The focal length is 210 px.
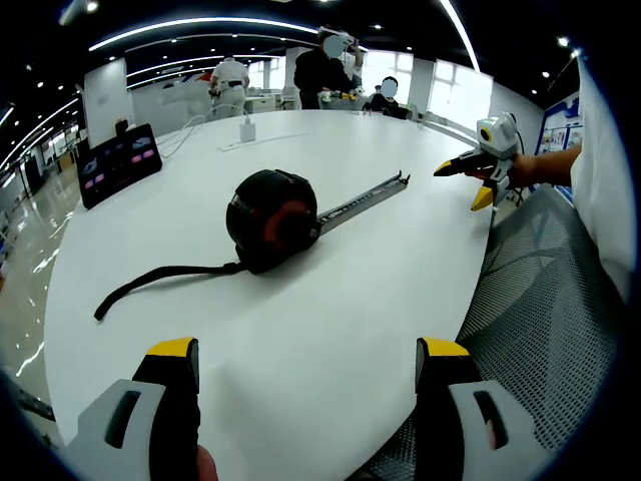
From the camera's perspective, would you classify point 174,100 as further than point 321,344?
Yes

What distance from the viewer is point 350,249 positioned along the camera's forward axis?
9.06 inches

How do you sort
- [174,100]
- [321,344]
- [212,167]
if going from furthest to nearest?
[174,100]
[212,167]
[321,344]

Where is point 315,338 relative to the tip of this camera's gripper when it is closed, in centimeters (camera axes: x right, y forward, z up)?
(-0.3, 3.6, -1.4)

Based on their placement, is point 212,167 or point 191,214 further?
point 212,167

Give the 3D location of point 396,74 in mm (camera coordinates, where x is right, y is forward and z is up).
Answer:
(2003, 3689, 4174)

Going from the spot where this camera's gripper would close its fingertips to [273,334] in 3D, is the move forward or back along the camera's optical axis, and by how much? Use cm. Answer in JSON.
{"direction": "forward", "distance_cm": 3.5}

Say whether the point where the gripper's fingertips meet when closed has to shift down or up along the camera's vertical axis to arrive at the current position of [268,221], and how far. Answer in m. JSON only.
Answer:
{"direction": "up", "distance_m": 0.075}

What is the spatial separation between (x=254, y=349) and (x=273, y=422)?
5.8 centimetres

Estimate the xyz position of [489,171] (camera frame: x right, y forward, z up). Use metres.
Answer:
(0.333, 0.284, 0.138)

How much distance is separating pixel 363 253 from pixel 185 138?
0.757 meters

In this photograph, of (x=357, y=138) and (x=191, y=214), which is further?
(x=357, y=138)

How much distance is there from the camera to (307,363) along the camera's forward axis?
136mm

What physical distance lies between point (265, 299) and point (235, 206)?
0.268 ft

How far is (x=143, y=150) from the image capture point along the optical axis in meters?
0.341

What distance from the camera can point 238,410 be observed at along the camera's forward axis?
0.336 ft

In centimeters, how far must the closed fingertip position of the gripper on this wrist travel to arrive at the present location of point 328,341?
3.9

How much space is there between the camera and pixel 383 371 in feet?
0.433

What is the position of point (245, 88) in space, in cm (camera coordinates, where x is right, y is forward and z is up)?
(-84.0, 196.9, 188.8)

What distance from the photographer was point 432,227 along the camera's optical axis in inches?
10.88

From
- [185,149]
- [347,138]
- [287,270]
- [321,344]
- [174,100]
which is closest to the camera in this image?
[321,344]

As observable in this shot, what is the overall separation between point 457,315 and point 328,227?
17.5 centimetres

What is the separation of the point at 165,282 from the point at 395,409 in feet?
0.756

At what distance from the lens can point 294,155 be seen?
447mm

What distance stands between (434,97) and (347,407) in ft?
18.445

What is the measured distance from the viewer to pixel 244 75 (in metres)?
1.844

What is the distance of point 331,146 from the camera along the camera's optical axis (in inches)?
20.66
